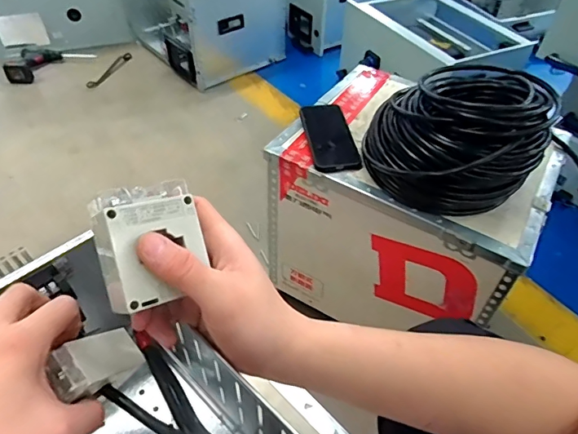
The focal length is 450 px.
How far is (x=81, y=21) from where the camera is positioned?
1940 mm

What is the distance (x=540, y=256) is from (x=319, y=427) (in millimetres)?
972

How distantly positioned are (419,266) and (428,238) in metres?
0.072

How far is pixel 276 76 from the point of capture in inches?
72.98

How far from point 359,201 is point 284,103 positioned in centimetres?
112.2

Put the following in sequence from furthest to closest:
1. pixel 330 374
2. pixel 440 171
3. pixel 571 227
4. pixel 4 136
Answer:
pixel 4 136 → pixel 571 227 → pixel 440 171 → pixel 330 374

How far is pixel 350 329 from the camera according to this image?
345mm

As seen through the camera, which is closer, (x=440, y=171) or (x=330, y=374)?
(x=330, y=374)

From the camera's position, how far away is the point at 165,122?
158.9cm

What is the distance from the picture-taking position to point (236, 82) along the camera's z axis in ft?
5.899

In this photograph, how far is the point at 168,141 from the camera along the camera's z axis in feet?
4.975

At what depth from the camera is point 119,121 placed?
159.4cm

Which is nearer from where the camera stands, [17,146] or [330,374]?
[330,374]

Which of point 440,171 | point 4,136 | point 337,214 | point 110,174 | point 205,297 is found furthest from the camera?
point 4,136

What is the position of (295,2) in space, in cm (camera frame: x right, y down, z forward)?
(2.9, -91.7, 193.6)

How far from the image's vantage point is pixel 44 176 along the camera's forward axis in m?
1.399

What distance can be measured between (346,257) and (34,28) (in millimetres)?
1770

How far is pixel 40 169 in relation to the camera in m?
1.424

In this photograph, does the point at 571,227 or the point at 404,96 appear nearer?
the point at 404,96

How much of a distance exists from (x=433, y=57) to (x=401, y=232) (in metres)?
0.937

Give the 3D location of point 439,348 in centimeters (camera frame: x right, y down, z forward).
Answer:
(11.7, 10.3, 34.8)

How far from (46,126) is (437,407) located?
161.3 centimetres

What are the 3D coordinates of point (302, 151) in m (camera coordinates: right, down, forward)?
(0.023, -0.113, 0.781)
